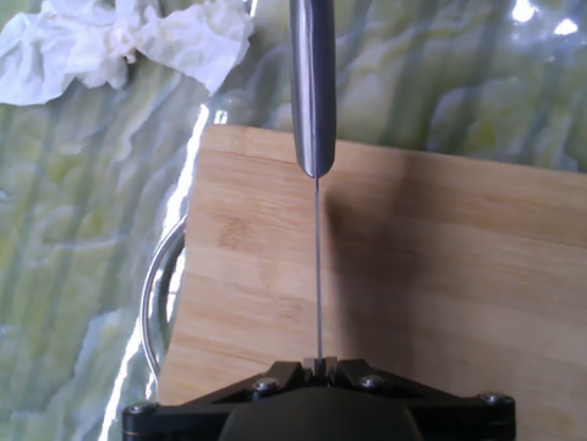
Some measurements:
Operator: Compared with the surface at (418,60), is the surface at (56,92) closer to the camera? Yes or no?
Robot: no
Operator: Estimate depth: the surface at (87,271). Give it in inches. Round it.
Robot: Somewhere near 16 inches.
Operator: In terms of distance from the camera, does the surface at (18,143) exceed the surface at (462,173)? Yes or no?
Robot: yes
